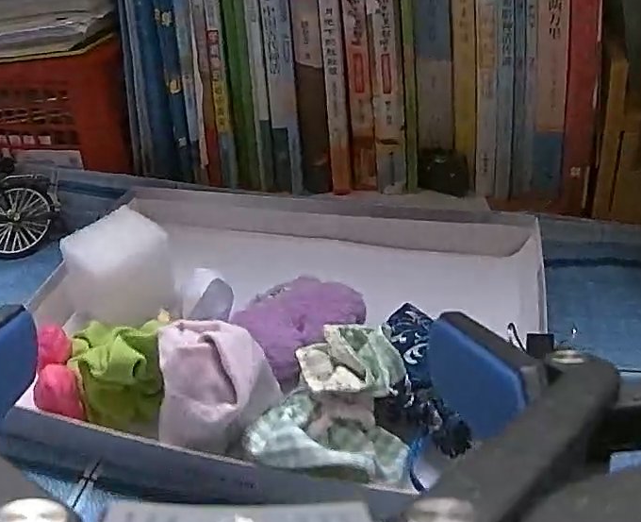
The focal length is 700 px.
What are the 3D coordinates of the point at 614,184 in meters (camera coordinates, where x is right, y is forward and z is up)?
(0.221, 0.494, 0.050)

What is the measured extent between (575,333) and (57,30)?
0.410 meters

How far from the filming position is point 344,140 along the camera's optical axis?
55.4cm

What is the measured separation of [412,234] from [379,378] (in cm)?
19.5

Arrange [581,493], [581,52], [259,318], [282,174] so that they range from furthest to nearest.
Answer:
[282,174] > [581,52] > [259,318] > [581,493]

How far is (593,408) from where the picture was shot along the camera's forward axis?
3.21 inches

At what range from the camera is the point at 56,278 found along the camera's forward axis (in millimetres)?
432

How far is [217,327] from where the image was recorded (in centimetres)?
34.8

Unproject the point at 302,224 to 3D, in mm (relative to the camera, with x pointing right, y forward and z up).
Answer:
(-13, 508, 27)

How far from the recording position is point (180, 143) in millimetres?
545

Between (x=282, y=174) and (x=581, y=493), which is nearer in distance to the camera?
(x=581, y=493)

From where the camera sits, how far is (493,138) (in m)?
0.536

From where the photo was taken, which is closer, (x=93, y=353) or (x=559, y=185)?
(x=93, y=353)

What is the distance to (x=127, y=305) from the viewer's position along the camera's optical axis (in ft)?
1.358

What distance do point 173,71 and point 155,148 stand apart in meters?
0.073

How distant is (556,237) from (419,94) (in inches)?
6.03

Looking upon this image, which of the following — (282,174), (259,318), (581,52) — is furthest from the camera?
(282,174)

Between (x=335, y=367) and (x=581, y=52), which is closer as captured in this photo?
(x=335, y=367)

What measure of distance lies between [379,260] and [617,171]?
7.51 inches

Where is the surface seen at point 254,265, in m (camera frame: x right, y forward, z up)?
(-0.046, 0.489, -0.003)

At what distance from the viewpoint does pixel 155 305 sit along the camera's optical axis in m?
0.427

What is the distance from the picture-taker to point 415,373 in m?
0.350

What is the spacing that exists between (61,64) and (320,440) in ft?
1.174
